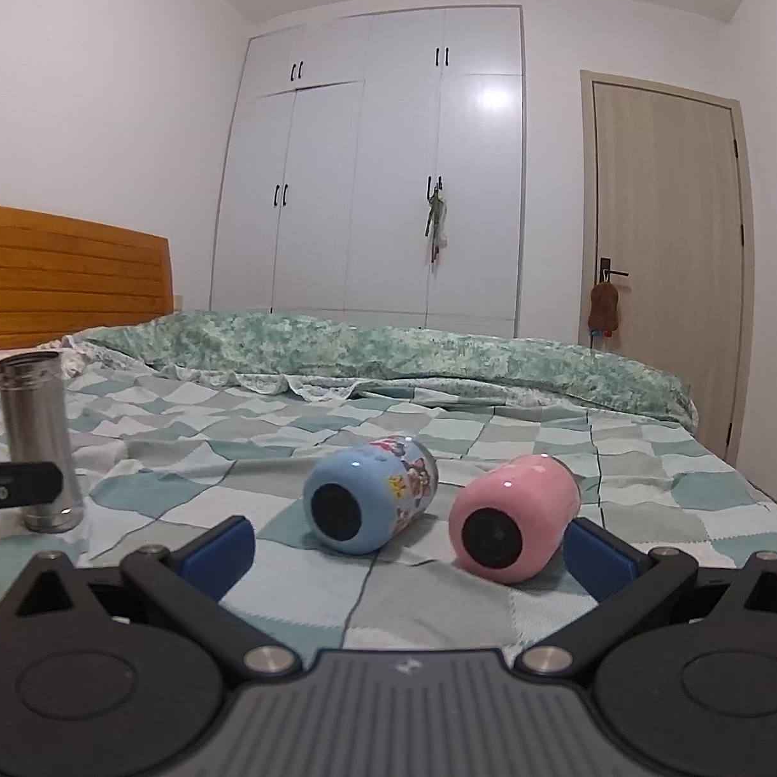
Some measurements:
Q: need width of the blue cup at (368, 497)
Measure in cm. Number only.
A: 8.2
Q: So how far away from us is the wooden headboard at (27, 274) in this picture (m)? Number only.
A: 1.257
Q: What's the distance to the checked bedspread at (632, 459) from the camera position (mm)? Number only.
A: 627
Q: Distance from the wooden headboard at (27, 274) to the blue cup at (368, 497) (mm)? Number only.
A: 1745
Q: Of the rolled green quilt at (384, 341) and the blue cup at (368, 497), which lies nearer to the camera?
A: blue cup
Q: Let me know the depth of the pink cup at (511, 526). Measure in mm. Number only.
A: 311
